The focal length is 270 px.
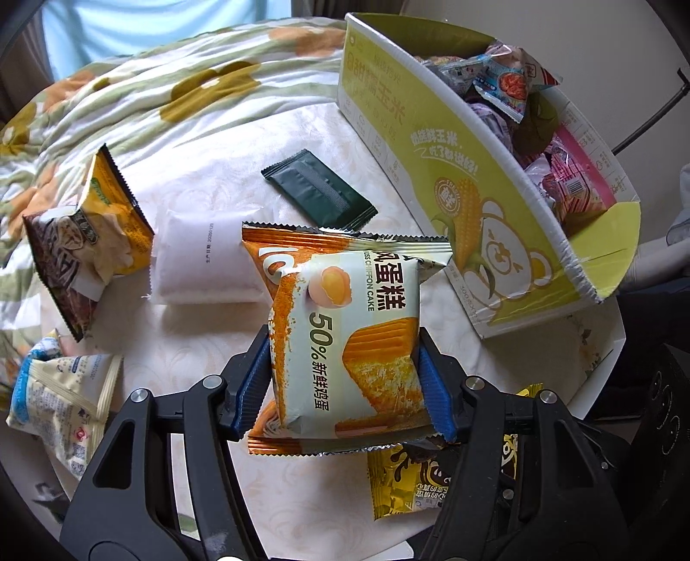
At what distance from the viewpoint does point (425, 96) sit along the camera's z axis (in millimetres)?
144

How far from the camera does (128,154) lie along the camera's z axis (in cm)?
40.4

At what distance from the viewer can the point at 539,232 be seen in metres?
0.111

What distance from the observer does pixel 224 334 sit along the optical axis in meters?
0.173

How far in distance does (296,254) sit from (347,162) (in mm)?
165

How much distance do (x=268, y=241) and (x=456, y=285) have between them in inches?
6.22

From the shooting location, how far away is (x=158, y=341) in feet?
0.524

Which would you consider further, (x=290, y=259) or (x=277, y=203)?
(x=277, y=203)

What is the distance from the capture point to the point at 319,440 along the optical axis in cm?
10.3

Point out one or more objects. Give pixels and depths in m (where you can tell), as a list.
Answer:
- pale blue-and-cream packet (65, 389)
- floral blanket (151, 86): 0.459 m
- cream-and-orange chiffon cake packet (345, 319): 0.096 m
- dark green packet (319, 190): 0.223 m
- white packet (203, 263): 0.157 m
- orange-brown bag (86, 233)

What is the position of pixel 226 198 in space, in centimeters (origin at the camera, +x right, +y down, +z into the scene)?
(-10.4, -5.8, 21.2)

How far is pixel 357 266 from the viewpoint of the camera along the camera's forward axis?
10.1 cm

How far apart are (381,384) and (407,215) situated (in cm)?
17.2

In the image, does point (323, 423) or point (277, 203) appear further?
point (277, 203)

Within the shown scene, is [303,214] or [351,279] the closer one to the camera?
[351,279]

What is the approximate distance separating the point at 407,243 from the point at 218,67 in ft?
2.487

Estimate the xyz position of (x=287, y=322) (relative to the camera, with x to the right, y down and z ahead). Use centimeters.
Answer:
(-2.2, 2.2, 9.8)

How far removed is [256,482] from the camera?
13.6 centimetres
